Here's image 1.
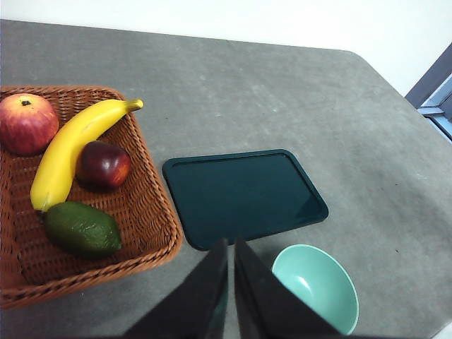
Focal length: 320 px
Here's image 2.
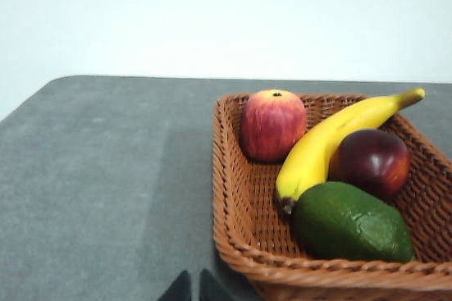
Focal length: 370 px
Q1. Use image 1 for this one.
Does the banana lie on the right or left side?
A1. left

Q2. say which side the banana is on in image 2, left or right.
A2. right

